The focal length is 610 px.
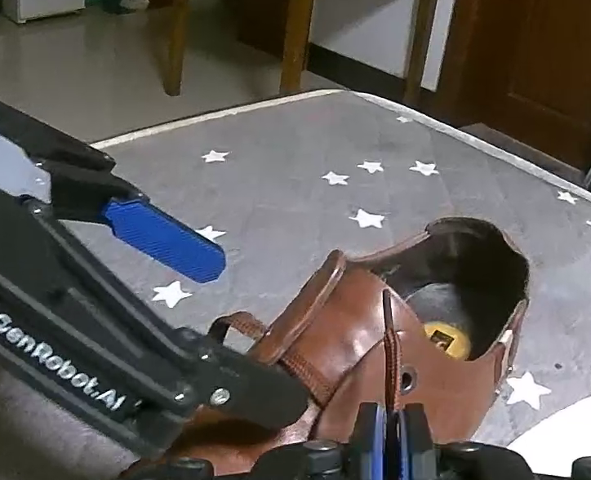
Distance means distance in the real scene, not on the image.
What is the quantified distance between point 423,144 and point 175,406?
0.500 meters

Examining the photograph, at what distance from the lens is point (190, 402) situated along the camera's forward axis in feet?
0.497

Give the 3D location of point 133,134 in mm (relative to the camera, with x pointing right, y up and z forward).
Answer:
(-156, 100, 560)

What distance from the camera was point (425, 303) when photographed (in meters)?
0.318

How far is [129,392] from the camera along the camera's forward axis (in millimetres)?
141

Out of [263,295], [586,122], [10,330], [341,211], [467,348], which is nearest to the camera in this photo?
[10,330]

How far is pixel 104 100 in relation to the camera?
2490 mm

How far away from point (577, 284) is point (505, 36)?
7.388 ft

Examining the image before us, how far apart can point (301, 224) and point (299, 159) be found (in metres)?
0.114

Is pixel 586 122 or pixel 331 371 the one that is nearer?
pixel 331 371

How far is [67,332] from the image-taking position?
12.9 cm

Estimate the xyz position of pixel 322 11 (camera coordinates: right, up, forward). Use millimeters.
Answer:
(108, 1119, 2830)

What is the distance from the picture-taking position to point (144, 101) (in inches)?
98.64

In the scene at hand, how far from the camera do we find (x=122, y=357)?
0.455ft

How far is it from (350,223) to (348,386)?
10.11 inches

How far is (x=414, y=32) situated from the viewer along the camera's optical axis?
2453 millimetres

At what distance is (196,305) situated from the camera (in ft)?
1.173

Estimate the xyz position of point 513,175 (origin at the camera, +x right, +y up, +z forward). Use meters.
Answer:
(0.210, 0.064, 0.559)

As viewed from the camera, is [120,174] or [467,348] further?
[120,174]

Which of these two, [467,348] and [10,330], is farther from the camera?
[467,348]

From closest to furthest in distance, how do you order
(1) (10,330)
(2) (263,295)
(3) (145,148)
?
(1) (10,330) < (2) (263,295) < (3) (145,148)

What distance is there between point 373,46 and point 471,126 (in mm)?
579

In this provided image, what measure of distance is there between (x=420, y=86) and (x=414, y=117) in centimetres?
197.9
